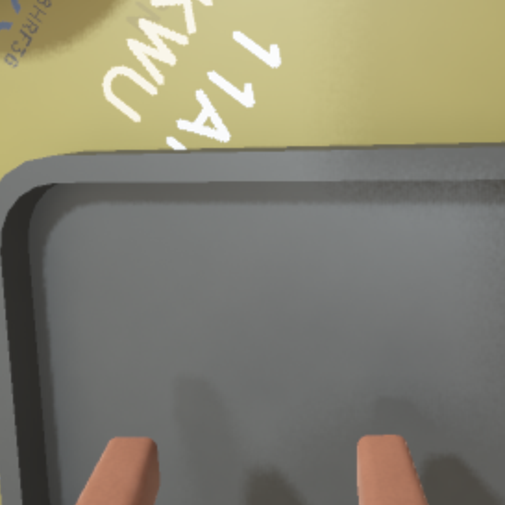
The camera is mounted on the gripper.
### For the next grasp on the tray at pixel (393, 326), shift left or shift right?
Going by the photo, right.

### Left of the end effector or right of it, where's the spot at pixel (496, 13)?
Easy: right.

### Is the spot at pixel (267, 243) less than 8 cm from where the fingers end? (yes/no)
Yes

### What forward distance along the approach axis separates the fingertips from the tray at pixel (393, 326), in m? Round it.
The tray at pixel (393, 326) is 0.02 m ahead.

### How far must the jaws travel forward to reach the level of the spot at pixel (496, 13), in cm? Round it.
Roughly 3 cm.

